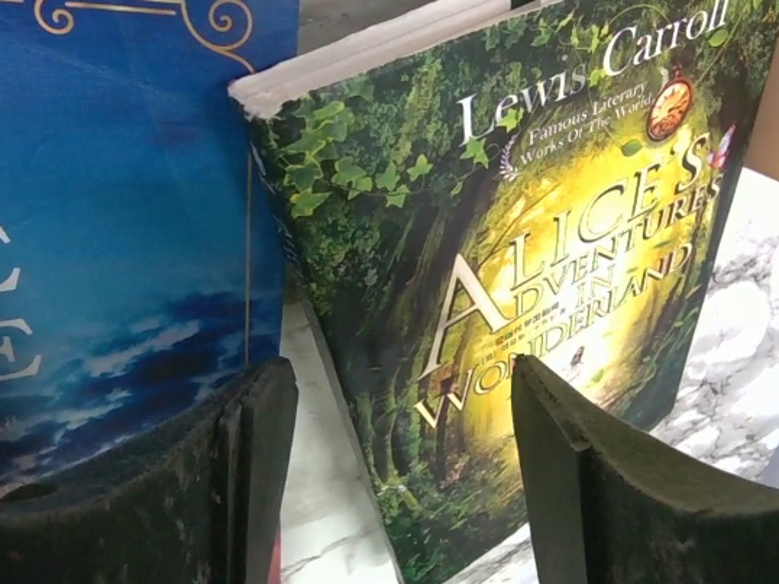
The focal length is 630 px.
Straight-line range from the fingertips to the blue book: 8.5 cm.
